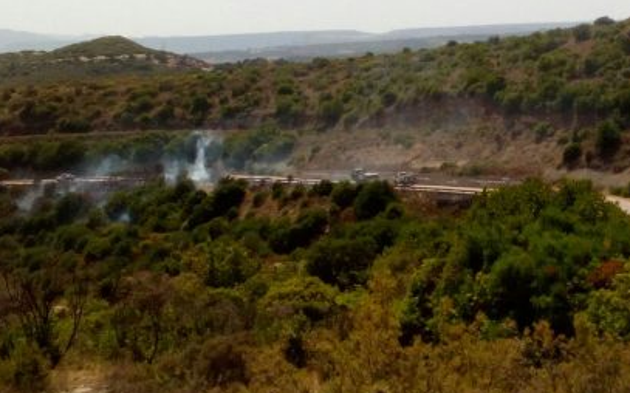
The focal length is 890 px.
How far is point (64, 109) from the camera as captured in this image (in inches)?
2840

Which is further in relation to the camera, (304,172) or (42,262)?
(304,172)

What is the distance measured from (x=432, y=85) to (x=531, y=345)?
190ft

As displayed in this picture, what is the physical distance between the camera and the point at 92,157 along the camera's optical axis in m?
61.7

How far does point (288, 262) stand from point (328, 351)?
74.7 ft

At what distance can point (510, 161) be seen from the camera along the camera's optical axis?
54.4 meters

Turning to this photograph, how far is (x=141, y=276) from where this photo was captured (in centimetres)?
3202

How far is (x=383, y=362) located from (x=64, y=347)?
38.2 ft

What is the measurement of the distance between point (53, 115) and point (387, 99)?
25.8 metres

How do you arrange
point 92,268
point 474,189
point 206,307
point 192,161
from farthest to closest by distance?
point 192,161 → point 474,189 → point 92,268 → point 206,307

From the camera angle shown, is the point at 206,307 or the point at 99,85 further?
the point at 99,85

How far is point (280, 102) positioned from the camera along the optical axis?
70.9 meters

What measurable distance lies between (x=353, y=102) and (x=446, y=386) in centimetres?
6180

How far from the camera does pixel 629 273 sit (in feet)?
42.6

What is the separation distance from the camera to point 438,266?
715 inches

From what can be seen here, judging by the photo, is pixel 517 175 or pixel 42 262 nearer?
pixel 42 262

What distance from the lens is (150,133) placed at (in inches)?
2601

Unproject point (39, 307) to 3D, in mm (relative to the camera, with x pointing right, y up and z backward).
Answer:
(-5791, -2343, -19548)

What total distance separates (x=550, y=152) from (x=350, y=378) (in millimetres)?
47305

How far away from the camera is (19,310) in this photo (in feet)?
64.6

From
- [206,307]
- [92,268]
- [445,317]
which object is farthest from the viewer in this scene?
[92,268]

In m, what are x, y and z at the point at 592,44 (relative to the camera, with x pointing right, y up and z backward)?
(22.11, 12.20, -69.14)

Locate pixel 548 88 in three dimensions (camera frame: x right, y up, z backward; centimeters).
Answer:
(1575, 726, -5868)
